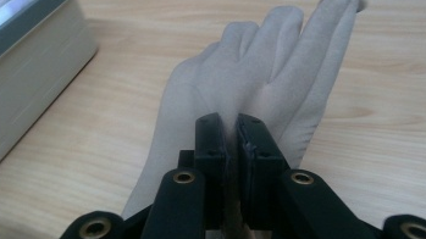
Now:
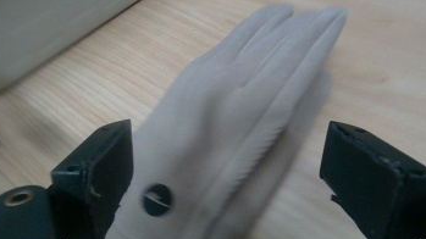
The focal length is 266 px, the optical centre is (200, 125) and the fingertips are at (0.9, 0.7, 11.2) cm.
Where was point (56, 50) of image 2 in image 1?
[3, 154]
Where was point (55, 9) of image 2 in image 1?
out of view
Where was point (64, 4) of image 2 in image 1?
[1, 108]
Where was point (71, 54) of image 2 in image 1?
[19, 152]
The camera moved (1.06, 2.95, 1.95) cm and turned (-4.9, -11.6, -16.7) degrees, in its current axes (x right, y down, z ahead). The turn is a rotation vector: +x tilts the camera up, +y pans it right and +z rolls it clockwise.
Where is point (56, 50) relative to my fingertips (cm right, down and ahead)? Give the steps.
Same point in image 1: (3, 154)
Lens distortion: small
With the camera's turn undone = (3, 154) rotated by (4.9, 11.6, 16.7) degrees = (78, 85)
Disparity in y = 85 - 50 = 35 px
Pixels from centre = 85 - 125 = -40 px
Depth = (focal length * move down - pixels from centre * move ahead) / disparity = (266 * 2.95 - (-40) * 1.95) / 35 = (784.7 - (-78)) / 35 = 862.7 / 35 = 24.6 cm
Right of the camera = (x - centre x) * depth / focal length = (56 - 200) * 24.6 / 266 = -13.3 cm
Down from the camera = (y - centre y) * depth / focal length = (50 - 125) * 24.6 / 266 = -6.9 cm
Offset = (right, down, depth) - fingertips = (-13.3, -6.9, 24.6) - (0.9, 0.7, 11.2) = (-14.2, -7.6, 13.4) cm
Is that point where the fingertips would close? no
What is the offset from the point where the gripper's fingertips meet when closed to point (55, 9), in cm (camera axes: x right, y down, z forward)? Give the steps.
Same point in image 1: out of view, so can't triangulate
Estimated depth ~ 22.6 cm
Right of the camera ~ -12.5 cm
Down from the camera ~ -10.0 cm
Offset = (right, down, depth) - fingertips = (-12.5, -10.0, 22.6) - (0.9, 0.7, 11.2) = (-13.4, -10.7, 11.4) cm
Is that point where the fingertips would close? no
